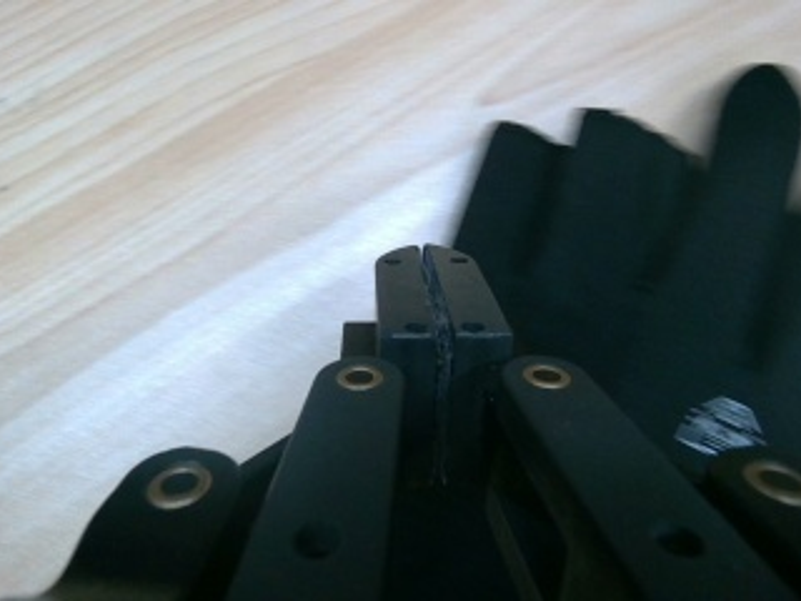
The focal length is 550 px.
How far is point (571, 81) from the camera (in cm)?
15.9
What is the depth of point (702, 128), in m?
0.151
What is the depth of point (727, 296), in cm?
12.2
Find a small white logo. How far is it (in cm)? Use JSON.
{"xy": [719, 426], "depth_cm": 10.9}
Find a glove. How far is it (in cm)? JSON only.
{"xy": [669, 281], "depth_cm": 12.6}
